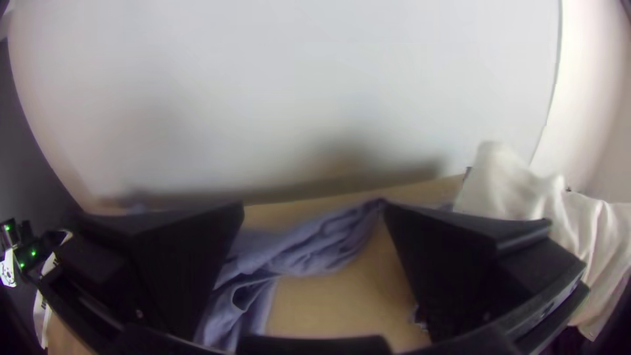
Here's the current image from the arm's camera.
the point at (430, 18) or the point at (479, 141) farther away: the point at (479, 141)
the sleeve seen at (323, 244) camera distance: 287 mm
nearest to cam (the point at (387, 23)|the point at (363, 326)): the point at (363, 326)
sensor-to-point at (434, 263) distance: 61 mm
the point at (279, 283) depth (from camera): 268 mm
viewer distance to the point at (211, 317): 207 mm
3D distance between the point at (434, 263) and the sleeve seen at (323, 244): 244 mm
